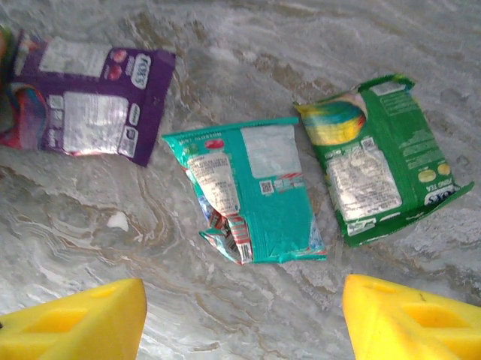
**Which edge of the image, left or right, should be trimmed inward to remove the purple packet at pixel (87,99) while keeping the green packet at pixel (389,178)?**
left

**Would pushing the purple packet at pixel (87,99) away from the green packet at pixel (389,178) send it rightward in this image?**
no

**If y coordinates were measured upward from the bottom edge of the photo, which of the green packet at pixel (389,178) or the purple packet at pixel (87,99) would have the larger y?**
the purple packet

